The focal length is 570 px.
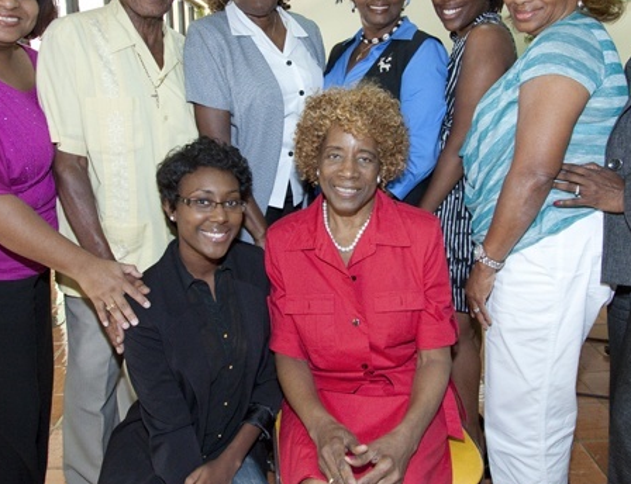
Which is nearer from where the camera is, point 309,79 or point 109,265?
point 109,265

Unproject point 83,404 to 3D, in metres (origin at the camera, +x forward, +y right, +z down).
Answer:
(1.99, -0.76, 0.53)

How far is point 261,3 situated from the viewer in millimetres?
2044

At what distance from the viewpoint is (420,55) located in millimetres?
1978

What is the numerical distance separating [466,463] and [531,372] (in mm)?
323

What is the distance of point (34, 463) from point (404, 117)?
1643 mm

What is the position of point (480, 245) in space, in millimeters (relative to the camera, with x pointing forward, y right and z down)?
(1708, 501, 10)

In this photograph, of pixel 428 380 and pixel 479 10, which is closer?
pixel 428 380

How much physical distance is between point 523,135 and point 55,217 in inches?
56.3

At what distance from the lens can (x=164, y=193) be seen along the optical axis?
172cm

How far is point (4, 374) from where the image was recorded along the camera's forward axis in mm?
1769

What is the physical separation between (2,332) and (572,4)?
1905mm

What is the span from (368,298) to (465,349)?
0.72 meters

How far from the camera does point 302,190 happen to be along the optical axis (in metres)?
2.18

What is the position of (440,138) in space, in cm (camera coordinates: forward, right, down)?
(203, 45, -37)

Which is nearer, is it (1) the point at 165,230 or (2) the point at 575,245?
(2) the point at 575,245

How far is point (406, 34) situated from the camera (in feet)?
6.76

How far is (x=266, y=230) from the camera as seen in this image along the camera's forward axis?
1.99 m

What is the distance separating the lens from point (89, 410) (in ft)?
6.52

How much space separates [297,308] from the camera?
5.57 feet

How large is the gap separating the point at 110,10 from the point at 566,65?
4.55ft
